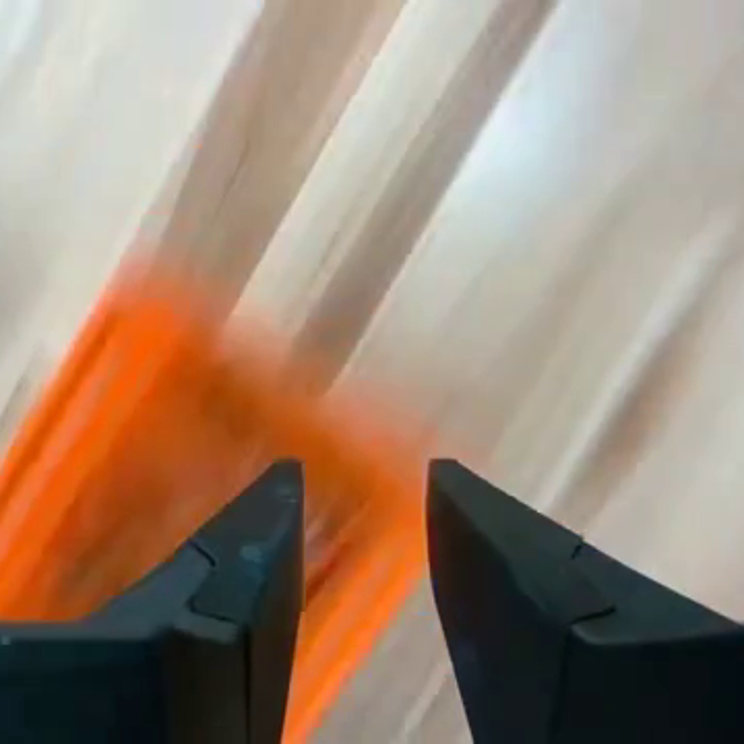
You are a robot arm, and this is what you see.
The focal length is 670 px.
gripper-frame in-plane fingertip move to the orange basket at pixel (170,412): 60 mm to the left, 38 mm down
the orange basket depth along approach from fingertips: 123 mm
